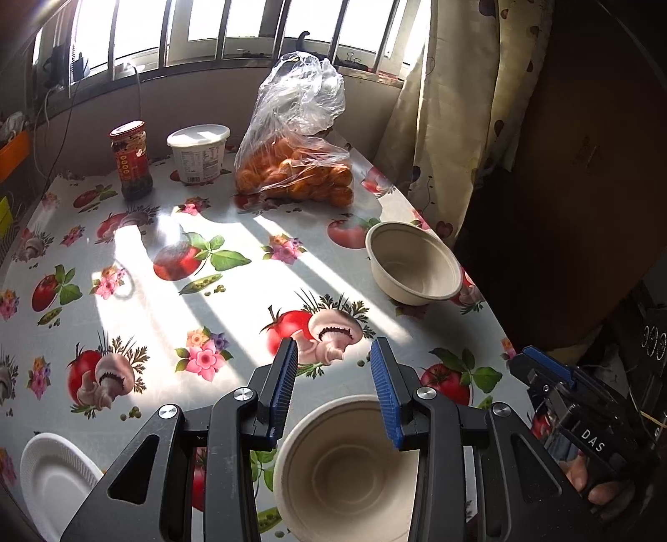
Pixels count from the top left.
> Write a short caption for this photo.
A gripper reaches over a sunlit table set with disposable bowls and a bag of orange fruit.
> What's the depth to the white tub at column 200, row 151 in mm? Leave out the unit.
351
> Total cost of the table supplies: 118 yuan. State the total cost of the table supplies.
The table supplies cost 118 yuan in total.
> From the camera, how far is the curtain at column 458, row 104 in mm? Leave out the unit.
402
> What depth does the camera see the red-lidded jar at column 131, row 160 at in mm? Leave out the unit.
292
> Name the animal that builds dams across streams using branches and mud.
The beaver builds dams across streams using branches and mud.
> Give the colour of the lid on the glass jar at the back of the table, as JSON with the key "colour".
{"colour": "red"}
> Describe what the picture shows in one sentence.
A black gripper with blue-lined jaws is held above a table with a vegetable-and-flower patterned cloth, on which there are two beige bowls, a white plate, a jar, a white tub and a plastic bag of orange fruit, near a barred window and a curtain.
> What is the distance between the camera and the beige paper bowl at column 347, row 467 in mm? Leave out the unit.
177
